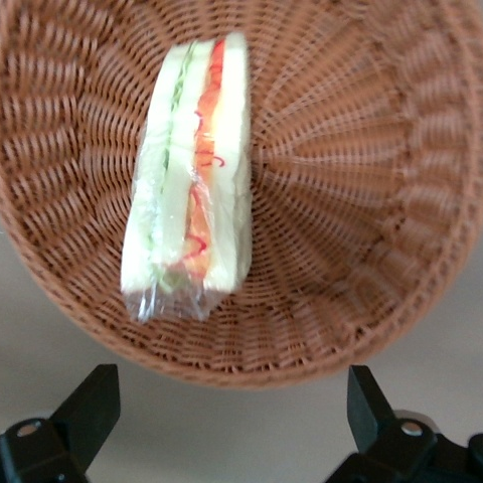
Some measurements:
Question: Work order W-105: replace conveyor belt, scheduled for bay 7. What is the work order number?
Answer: The work order number is W-105.

Question: To line the hand up with the basket seen at (383, 201), how far left or right, and how far up or down?
Answer: 92 mm right, 65 mm up

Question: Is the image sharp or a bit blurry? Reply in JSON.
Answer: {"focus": "a bit blurry"}

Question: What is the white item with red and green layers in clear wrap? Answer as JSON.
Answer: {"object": "sandwich"}

Question: Right or left: which way to slide the gripper toward the sandwich seen at (191, 190)?
Answer: left

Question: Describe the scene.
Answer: A wrapped sandwich on white bread lies in a round, reddish-brown wicker basket. The basket sits on a plain light grey surface, and two black gripper fingers show at the bottom of the view.

